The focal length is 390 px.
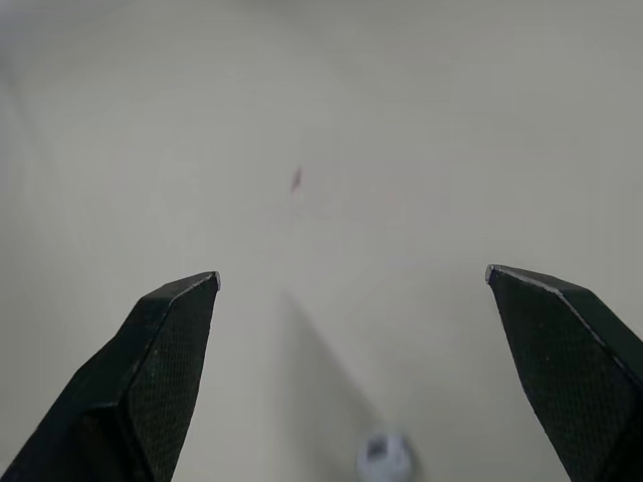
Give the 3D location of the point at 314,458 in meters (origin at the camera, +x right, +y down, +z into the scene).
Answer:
(-0.002, 0.063, 0.113)

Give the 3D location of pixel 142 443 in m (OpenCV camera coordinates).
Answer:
(-0.028, 0.031, 0.060)

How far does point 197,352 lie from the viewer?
0.084 meters

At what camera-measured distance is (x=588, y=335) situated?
6.4 centimetres

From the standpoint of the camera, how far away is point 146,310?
7.1cm

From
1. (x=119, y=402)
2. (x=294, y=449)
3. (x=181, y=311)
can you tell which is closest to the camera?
(x=119, y=402)

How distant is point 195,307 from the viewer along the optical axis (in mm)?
85

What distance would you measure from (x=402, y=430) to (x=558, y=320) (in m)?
0.059

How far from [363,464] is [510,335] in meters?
0.056

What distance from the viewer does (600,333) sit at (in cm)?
6.3

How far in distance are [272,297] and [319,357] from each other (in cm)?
2.7

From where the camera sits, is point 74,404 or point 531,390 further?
point 531,390

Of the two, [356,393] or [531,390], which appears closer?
[531,390]

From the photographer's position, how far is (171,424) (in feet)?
0.228

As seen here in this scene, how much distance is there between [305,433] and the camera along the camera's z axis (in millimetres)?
117

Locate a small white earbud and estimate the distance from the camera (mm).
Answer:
[384,457], 110 mm

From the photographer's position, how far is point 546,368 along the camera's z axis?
7.8cm
